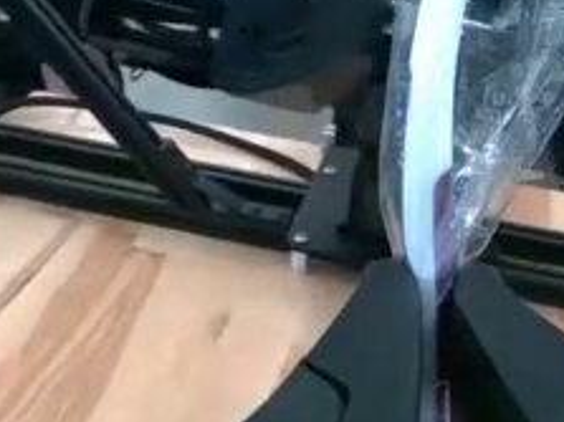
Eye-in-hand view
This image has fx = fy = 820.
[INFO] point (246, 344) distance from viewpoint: 520mm
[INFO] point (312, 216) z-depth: 606mm
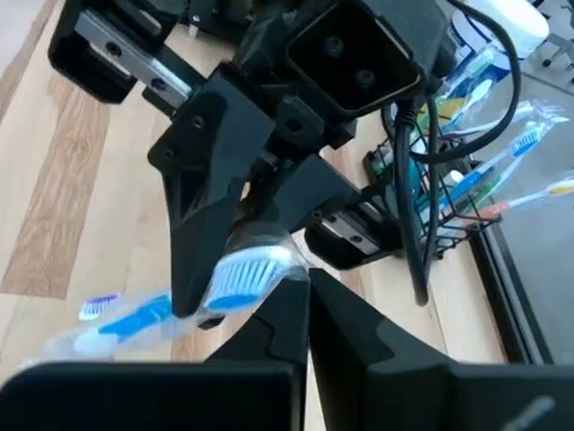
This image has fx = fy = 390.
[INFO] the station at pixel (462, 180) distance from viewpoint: 430mm
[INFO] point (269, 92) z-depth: 165mm
